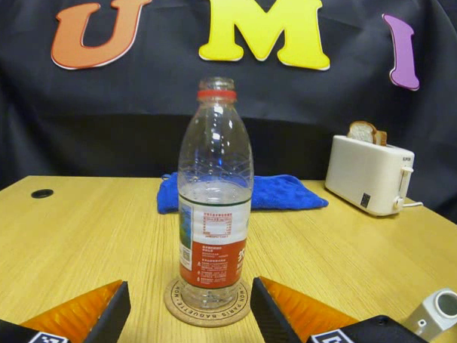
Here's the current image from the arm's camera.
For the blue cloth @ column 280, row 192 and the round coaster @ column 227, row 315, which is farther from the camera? The blue cloth sits farther back.
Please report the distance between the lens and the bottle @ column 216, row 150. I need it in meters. Looks like 0.149 m.
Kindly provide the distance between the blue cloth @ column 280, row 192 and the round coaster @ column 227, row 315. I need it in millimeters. Approximately 314 mm.
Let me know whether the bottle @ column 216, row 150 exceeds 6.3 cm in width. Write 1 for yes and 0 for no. 0
